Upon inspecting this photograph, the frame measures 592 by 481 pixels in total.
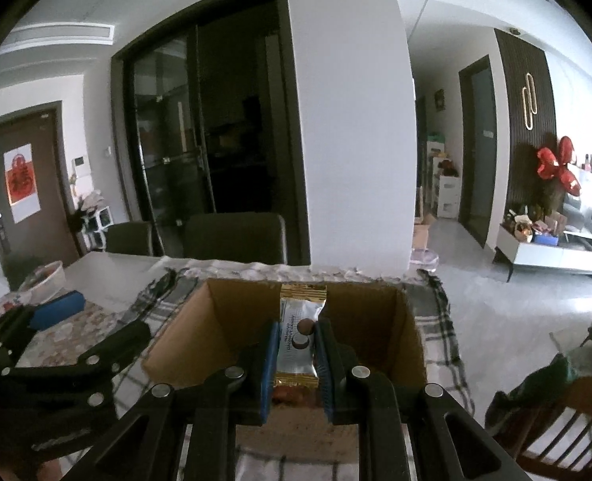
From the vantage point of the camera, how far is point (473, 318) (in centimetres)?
122.0

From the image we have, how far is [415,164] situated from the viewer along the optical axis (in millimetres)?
1106

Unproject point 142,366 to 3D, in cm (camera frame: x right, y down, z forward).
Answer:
(-13.4, 10.6, 16.1)

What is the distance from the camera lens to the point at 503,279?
151.8cm

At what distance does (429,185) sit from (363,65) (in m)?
2.765

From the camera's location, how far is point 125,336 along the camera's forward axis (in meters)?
0.097

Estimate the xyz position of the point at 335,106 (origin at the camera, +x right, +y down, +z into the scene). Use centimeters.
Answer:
(19.6, -67.7, 109.1)

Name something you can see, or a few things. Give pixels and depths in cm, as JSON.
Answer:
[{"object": "open cardboard box", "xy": [407, 335], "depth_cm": 19.6}, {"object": "snack packet", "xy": [298, 335], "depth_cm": 11.4}]

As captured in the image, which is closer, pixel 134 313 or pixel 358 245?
pixel 134 313

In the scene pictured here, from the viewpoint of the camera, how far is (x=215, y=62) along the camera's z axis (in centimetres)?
124.8

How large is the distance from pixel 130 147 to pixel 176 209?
0.712 m

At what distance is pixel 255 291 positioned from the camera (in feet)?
0.898

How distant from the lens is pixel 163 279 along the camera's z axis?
0.593 meters

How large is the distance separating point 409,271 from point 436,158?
3.324 meters

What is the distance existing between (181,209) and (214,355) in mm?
1697

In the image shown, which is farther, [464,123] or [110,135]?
[464,123]

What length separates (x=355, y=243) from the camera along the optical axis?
4.457 ft

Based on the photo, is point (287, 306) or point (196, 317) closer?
point (287, 306)
